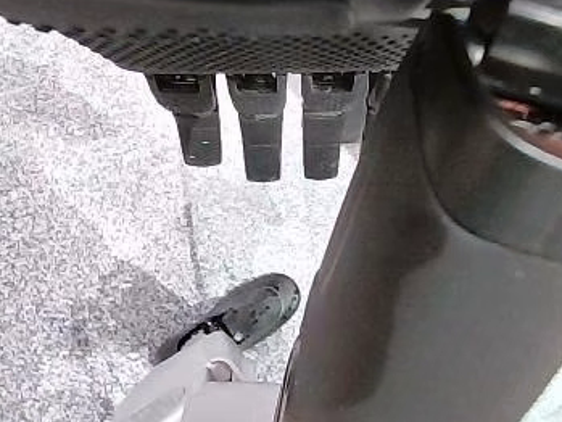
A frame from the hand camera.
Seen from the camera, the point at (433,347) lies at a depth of 6.2 cm.
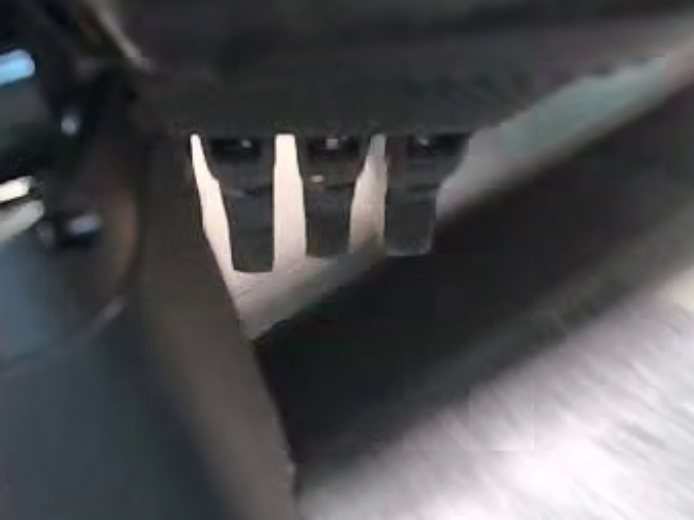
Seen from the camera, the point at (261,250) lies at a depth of 15.0 cm.
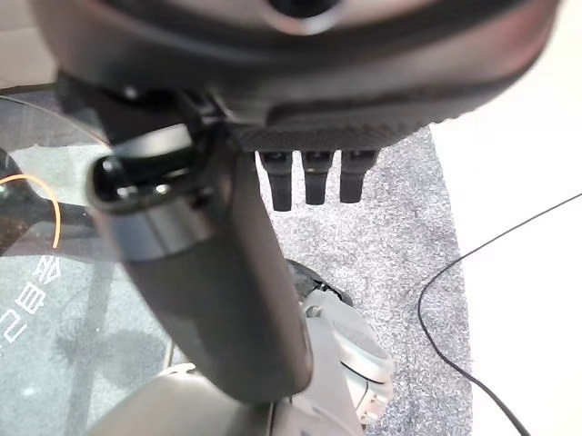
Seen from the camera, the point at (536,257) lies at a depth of 53.5 cm.
